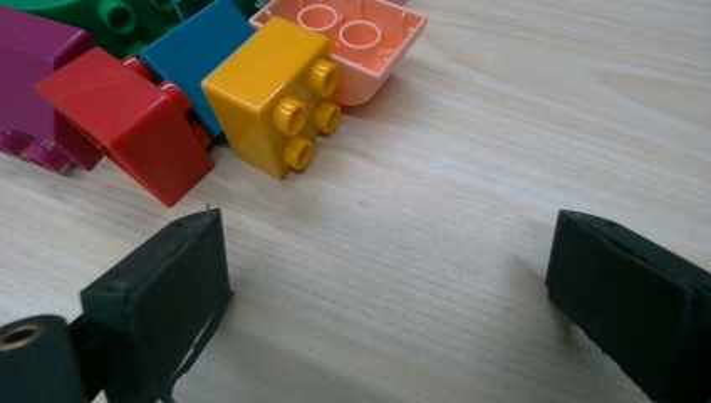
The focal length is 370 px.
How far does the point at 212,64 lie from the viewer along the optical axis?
106 mm

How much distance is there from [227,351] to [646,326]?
89mm

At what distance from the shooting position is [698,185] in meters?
0.113

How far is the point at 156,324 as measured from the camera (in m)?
0.058

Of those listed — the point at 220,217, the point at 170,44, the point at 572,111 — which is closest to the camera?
the point at 220,217

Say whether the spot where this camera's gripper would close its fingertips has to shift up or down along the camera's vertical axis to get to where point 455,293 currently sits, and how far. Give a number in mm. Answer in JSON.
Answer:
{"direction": "down", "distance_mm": 18}

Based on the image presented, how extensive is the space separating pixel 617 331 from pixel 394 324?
48 millimetres

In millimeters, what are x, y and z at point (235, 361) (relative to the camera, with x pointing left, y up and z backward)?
(30, -40, -91)

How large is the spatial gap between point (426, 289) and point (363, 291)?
0.017 meters

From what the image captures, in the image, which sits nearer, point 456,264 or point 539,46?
point 456,264

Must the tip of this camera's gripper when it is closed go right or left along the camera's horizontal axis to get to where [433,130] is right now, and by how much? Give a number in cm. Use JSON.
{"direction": "right", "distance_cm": 1.8}

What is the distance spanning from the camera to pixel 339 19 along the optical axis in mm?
117

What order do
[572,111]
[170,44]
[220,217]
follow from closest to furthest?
1. [220,217]
2. [170,44]
3. [572,111]

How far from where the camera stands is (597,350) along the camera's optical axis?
0.091m

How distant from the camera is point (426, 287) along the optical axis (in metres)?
0.099

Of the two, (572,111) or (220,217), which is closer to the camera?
(220,217)

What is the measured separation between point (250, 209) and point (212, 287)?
3.8 cm

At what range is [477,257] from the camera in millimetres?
103

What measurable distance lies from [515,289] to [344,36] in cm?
9.0

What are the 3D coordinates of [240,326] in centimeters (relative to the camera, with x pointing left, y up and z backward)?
(3.0, -3.3, -9.5)

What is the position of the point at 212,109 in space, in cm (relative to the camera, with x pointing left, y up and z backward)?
(4.2, 2.7, -10.8)

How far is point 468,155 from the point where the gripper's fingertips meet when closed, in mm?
36

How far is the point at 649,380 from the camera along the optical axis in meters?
0.061

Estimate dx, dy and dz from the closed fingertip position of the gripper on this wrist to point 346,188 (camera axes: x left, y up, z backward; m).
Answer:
(0.011, 0.010, -0.001)

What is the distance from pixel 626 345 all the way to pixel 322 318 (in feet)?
0.213

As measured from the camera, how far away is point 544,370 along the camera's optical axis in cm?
8.9

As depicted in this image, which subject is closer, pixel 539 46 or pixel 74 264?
pixel 74 264
